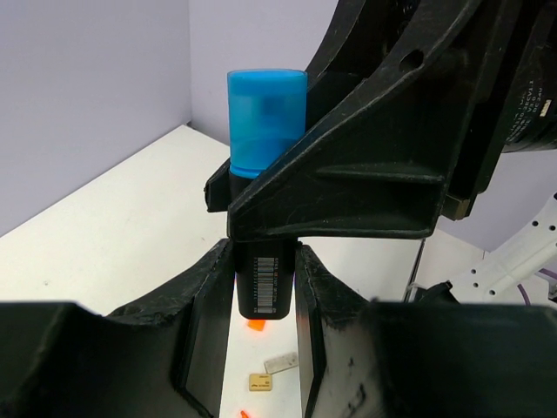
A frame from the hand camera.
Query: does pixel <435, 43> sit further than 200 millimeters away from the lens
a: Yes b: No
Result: b
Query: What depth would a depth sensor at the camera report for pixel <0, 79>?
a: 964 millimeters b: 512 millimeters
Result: b
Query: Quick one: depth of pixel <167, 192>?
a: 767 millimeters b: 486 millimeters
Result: a
